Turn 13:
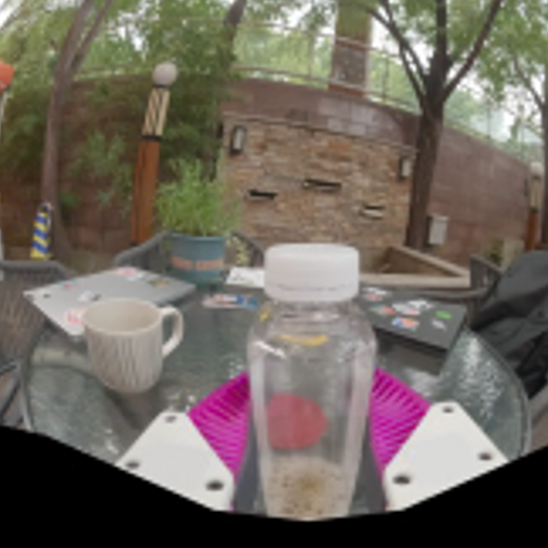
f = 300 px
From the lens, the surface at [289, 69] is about 3.07 metres away.
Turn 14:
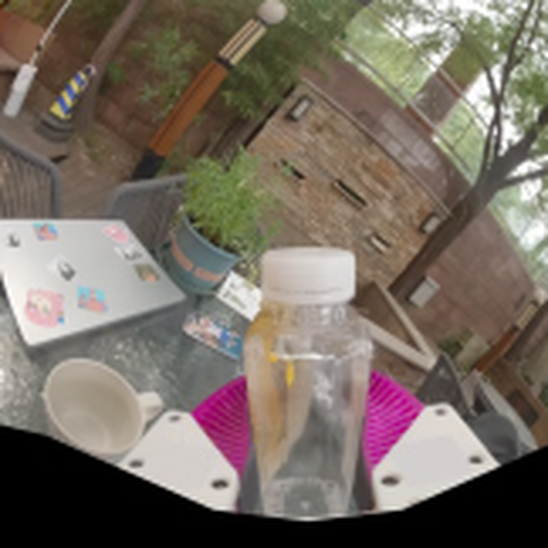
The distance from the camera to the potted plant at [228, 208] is 0.52 metres.
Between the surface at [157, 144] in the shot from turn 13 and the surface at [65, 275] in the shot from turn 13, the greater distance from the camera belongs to the surface at [157, 144] in the shot from turn 13.
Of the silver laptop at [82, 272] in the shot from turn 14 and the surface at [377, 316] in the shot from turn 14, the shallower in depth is the silver laptop at [82, 272] in the shot from turn 14.
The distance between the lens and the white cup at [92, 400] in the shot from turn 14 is 0.22 metres.
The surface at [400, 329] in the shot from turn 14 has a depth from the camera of 2.80 metres.
